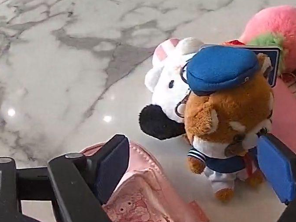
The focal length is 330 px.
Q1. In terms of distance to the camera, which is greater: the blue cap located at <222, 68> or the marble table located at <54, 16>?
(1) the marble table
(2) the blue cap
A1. 1

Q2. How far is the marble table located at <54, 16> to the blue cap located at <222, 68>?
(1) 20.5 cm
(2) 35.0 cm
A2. 2

